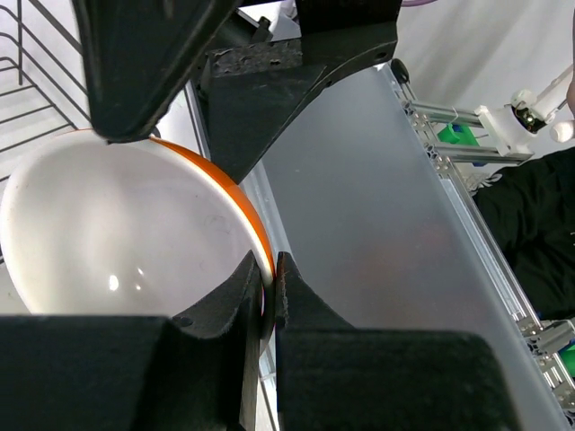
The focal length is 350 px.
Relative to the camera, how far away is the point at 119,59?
0.289 ft

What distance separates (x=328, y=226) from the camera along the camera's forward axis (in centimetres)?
53.1

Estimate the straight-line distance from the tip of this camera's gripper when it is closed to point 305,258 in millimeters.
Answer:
339

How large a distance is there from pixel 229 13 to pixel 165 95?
2.7cm

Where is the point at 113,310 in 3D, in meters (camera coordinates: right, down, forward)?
(-0.080, 0.043, 0.163)

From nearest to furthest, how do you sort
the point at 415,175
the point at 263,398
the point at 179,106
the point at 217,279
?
the point at 263,398 < the point at 217,279 < the point at 179,106 < the point at 415,175

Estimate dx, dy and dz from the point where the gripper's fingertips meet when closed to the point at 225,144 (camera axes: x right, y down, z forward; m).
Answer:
(-0.026, -0.056, 0.034)

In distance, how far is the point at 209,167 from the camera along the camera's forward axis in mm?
128

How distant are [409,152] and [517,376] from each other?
44.7 cm

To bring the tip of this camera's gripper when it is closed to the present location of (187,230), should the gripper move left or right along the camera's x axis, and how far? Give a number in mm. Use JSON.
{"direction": "left", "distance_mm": 38}

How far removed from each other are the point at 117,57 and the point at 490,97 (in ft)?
4.631

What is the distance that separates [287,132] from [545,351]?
23.42 inches

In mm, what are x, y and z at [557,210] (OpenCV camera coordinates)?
(580, -15, 743)

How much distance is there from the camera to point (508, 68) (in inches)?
44.95

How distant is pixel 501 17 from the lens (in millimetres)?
1070

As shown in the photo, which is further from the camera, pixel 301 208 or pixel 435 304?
pixel 435 304

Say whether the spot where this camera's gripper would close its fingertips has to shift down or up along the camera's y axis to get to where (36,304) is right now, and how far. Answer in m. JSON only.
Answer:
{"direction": "down", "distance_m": 0.019}

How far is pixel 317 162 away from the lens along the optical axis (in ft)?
1.921

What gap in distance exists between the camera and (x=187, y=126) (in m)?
0.501

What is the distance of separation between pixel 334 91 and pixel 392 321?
1.490ft

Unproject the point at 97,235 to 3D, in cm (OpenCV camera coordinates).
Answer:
(-8.6, 0.8, 15.9)

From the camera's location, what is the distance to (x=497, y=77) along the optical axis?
3.859ft

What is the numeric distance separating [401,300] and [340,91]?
1.414 ft

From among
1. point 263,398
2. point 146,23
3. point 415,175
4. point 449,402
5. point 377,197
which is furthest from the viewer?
point 415,175

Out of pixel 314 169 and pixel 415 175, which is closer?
pixel 314 169

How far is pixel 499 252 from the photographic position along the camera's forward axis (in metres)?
0.705

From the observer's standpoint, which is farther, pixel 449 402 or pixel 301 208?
pixel 301 208
